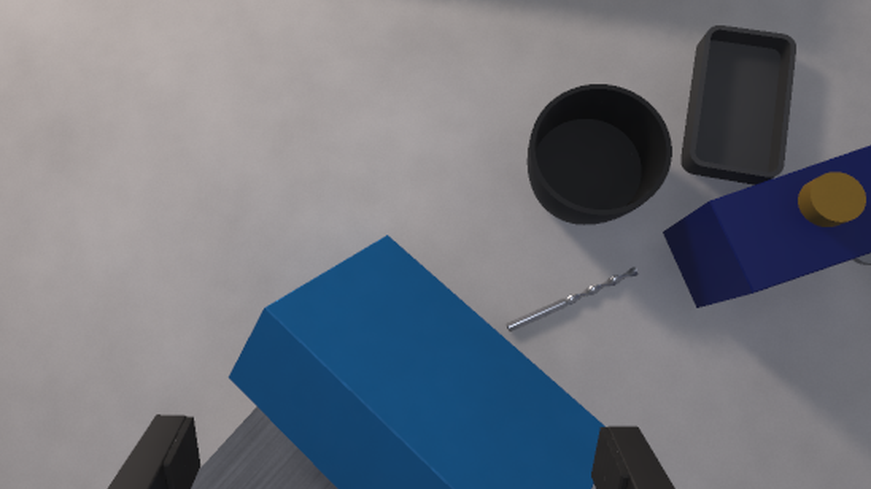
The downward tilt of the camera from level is 78 deg.
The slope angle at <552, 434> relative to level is 49 deg.
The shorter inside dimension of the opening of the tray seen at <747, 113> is 33 mm.
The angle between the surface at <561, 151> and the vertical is 90 deg.
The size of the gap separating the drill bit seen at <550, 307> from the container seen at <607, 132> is 22 mm.
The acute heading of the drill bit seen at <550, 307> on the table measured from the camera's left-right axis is 24 deg.
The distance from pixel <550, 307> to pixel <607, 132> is 81 mm.
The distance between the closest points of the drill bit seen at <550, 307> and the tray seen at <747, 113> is 50 mm.
